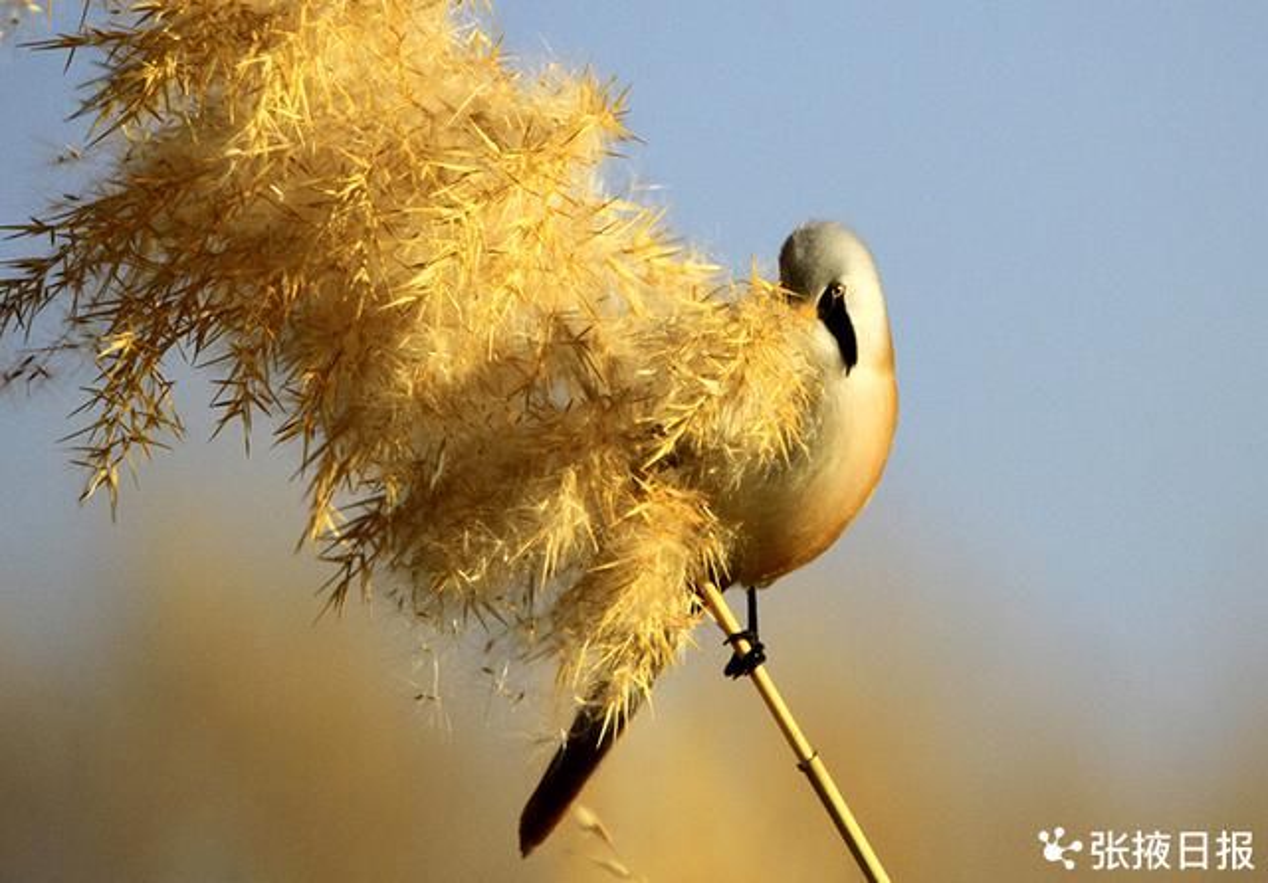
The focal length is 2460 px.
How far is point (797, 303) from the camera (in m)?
0.528
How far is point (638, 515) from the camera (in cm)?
50.8
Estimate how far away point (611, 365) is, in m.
0.505
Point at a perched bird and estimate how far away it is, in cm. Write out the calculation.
Location: (781, 490)
Endpoints: (526, 852), (882, 294)
Size in pixels = sqrt((882 - 526)^2 + (852 - 294)^2) = 662 px
Actual size: about 14.3 cm
Distance from the camera = focal length * actual size / size in pixels = 2460 * 14.3 / 662 = 53.1 cm
